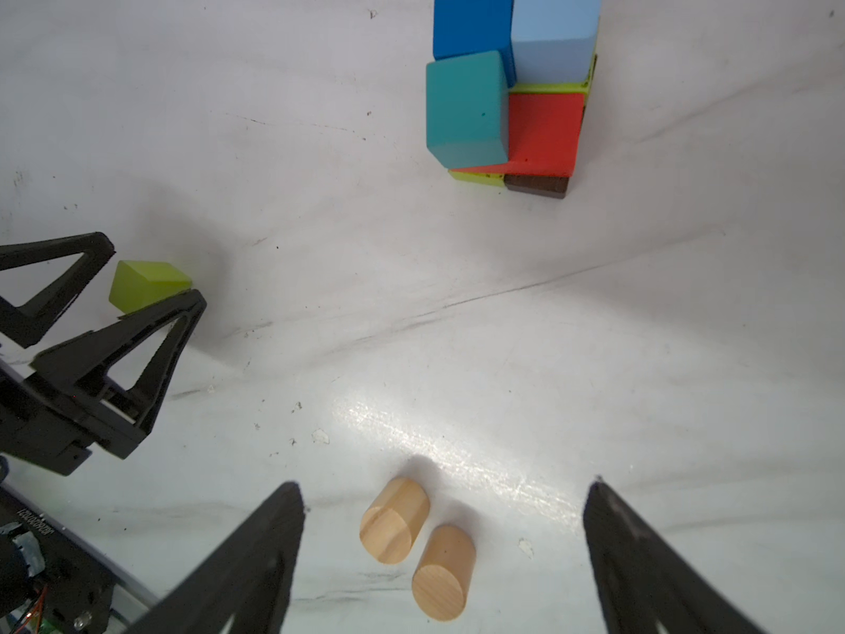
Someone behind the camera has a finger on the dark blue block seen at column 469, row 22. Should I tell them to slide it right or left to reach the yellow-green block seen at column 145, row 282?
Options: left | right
left

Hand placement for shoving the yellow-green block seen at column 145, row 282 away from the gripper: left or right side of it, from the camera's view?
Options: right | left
right

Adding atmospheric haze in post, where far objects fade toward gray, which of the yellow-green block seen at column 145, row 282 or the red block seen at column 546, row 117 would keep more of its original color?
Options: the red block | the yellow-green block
the red block

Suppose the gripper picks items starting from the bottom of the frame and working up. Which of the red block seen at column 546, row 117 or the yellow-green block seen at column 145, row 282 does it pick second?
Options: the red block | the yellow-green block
the red block

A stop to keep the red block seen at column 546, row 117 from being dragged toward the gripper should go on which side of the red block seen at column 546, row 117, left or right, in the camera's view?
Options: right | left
left

